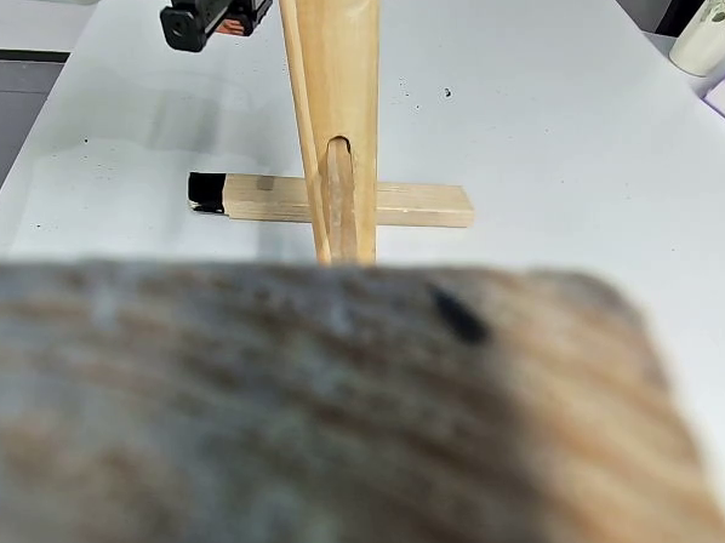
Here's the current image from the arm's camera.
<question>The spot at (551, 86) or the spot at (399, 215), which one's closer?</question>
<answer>The spot at (399, 215)</answer>
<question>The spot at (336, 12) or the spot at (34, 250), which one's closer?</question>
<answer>The spot at (336, 12)</answer>
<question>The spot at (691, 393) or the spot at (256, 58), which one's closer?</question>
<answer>The spot at (691, 393)</answer>
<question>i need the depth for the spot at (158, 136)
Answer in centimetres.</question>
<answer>35.4 cm</answer>
